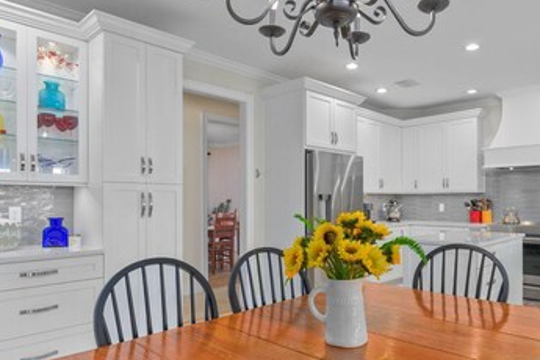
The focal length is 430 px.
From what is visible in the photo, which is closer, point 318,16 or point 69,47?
point 318,16

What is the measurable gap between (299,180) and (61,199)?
2029 mm

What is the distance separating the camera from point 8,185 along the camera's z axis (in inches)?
119

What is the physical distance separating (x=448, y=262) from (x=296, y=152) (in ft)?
6.00

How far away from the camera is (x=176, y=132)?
3.36 meters

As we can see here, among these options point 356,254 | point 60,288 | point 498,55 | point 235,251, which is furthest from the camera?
point 235,251

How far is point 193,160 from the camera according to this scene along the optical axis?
5.33 metres

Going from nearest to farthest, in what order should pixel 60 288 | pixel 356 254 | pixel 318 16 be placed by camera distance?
pixel 356 254
pixel 318 16
pixel 60 288

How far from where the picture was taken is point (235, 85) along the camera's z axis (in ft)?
14.5

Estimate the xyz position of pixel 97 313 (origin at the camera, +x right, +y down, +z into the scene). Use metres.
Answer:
(-0.60, 0.48, 1.54)

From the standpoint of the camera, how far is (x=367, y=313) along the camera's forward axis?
5.57 ft

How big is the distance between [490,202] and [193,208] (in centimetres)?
382

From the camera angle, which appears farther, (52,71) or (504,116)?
(504,116)

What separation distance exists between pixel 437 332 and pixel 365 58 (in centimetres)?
323

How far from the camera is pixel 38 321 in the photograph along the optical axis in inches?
103

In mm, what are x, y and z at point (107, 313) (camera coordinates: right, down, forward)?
(-1105, 931, 3015)

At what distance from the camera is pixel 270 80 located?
4713 mm

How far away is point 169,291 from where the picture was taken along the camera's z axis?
314 centimetres

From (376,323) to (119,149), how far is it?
2.19 meters

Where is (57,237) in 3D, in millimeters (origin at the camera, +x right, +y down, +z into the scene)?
(-1413, 394, 3002)

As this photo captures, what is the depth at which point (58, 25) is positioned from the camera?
3024 millimetres

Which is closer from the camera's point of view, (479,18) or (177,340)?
(177,340)

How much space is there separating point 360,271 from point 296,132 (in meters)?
3.08
